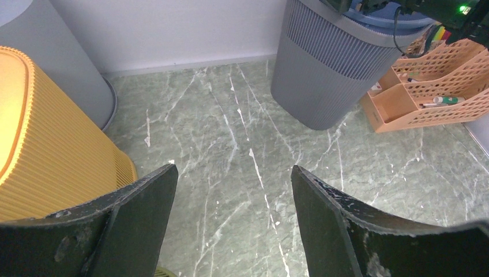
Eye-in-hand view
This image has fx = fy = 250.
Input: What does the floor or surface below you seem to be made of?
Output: It seems to be grey stone or a marble-look material with pale veins.
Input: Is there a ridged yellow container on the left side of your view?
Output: Yes, there is.
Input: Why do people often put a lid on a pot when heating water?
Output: A lid traps heat and steam, so the water boils sooner.
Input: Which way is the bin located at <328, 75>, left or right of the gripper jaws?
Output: right
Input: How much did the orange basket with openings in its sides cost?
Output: I can't tell its price from a photo.
